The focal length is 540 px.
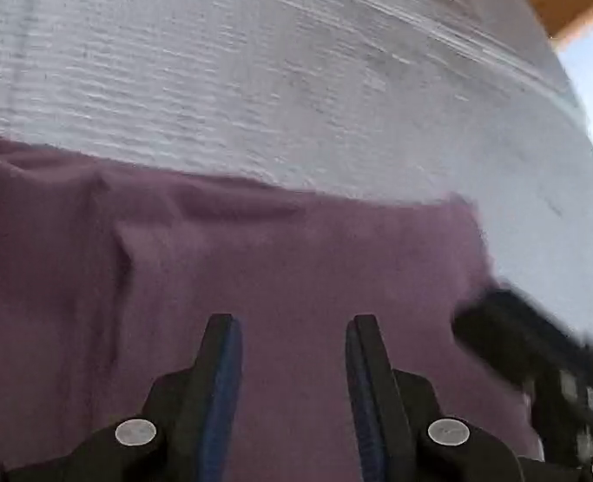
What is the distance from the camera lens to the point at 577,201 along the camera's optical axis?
0.37 meters

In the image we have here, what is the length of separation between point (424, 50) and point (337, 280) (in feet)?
0.68

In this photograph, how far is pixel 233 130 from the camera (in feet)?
0.67

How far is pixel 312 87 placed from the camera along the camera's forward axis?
24.2cm

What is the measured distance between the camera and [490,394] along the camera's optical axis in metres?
0.21

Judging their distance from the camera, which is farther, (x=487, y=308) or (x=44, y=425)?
(x=487, y=308)

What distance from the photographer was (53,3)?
0.18 m

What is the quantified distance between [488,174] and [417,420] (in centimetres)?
24.9

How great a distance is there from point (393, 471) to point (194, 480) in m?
0.03

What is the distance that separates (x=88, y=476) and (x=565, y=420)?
0.432ft

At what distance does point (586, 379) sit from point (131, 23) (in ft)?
0.70

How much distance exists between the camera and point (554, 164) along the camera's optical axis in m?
0.37

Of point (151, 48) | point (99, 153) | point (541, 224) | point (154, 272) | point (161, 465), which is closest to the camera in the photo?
point (161, 465)

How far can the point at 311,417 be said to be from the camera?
0.16m

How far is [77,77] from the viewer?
0.569ft

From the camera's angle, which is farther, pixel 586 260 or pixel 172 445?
pixel 586 260

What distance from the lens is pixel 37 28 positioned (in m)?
0.17

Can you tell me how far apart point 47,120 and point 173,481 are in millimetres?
134

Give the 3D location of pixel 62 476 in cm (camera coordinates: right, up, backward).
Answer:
(-3.6, -3.7, -7.2)

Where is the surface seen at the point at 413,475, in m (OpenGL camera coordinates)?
(0.017, -0.035, -0.073)

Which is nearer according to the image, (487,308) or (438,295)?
(487,308)

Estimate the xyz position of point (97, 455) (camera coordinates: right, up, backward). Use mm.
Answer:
(-29, -32, -71)

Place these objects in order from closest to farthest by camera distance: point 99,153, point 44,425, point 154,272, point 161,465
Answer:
point 161,465 < point 44,425 < point 154,272 < point 99,153
